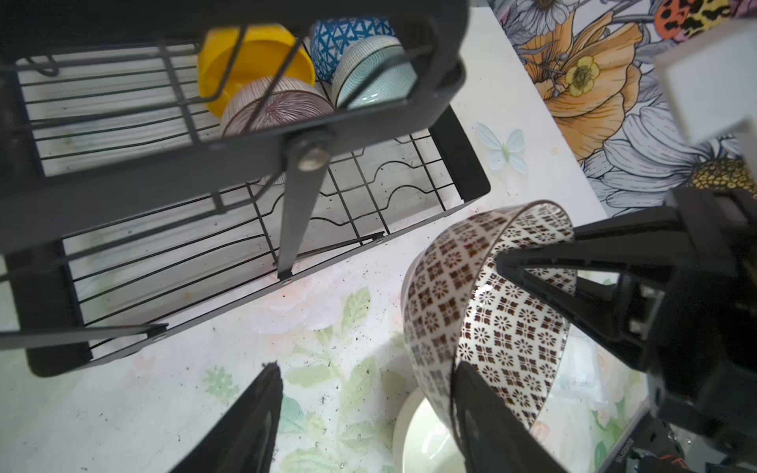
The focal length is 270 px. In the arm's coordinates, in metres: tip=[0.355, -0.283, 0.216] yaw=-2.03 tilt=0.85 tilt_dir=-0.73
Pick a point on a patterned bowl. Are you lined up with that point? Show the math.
Patterned bowl: at (477, 321)
Where the gripper would land if lowered vertically: (309, 348)
Gap right in the picture ≈ 0.094 m
Gap up in the picture ≈ 0.021 m
Picture right, in the arm's axes = (cos(yaw), sin(yaw)) = (cos(-2.03), sin(-2.03)) = (-0.443, -0.896)
Picture up, in the arm's axes = (-sin(yaw), cos(yaw)) = (0.896, -0.443)
Move = gap right × picture right + gap up × picture up = 0.094 × (-0.443, -0.896) + 0.021 × (0.896, -0.443) = (-0.023, -0.094) m
New position = tip + move = (0.355, -0.283) + (-0.023, -0.094) = (0.332, -0.377) m
Distance to move = √((-0.023)² + (-0.094)²) = 0.097 m
Lined up (within 0.02 m)? 0.097 ≥ 0.02, so no
